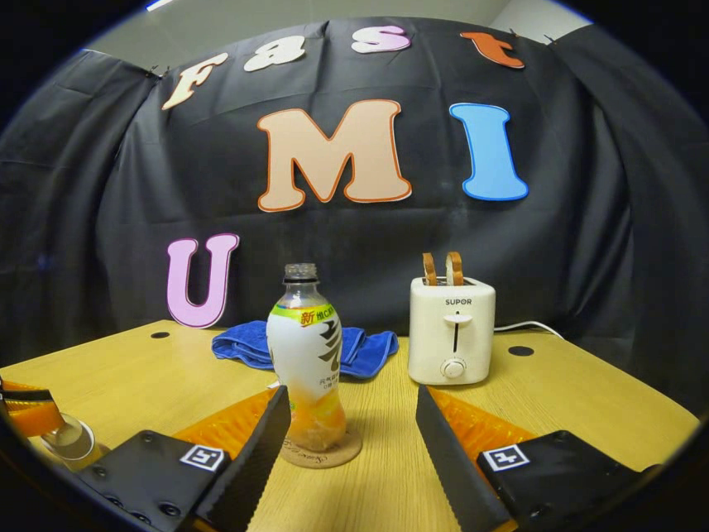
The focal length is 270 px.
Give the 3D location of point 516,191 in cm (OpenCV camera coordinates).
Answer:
(39.9, -21.4, 54.4)

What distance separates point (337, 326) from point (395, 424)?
7.62 inches

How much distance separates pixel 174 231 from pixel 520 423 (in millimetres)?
984

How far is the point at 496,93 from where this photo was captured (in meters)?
0.525

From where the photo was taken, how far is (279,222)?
0.663 meters

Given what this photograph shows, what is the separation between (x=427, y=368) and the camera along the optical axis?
1.195ft

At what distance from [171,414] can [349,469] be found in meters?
0.257

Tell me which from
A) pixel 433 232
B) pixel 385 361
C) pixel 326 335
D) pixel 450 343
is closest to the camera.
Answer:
pixel 326 335

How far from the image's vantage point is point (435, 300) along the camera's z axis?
0.357 metres

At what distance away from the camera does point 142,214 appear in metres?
0.684

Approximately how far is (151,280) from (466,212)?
0.992 m

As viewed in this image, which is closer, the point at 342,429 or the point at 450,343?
the point at 342,429

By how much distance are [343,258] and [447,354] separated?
0.385 meters

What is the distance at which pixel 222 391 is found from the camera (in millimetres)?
334

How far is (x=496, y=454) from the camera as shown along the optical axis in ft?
0.192

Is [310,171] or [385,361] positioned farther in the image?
[310,171]

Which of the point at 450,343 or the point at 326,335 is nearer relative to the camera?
the point at 326,335

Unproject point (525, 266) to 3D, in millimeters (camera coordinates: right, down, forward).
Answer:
(418, -4, 551)

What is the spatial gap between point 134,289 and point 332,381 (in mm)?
922

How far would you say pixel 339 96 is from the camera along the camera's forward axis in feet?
2.007

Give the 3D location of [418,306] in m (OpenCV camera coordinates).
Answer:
(0.094, 0.067, 0.377)

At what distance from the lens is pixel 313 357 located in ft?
0.657

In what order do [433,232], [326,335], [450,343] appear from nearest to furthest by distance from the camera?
[326,335]
[450,343]
[433,232]
